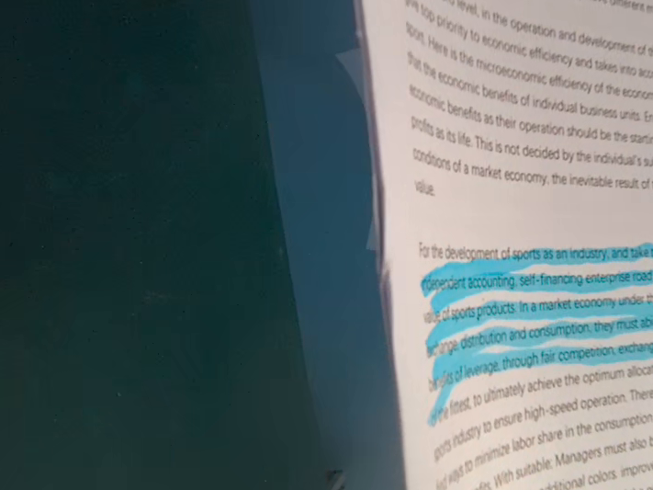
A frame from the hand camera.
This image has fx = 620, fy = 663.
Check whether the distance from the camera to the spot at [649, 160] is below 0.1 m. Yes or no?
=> No
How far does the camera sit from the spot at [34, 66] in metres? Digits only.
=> 0.380
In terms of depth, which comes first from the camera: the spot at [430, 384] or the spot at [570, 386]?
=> spot at [430, 384]
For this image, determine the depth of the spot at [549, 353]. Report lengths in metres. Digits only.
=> 0.120
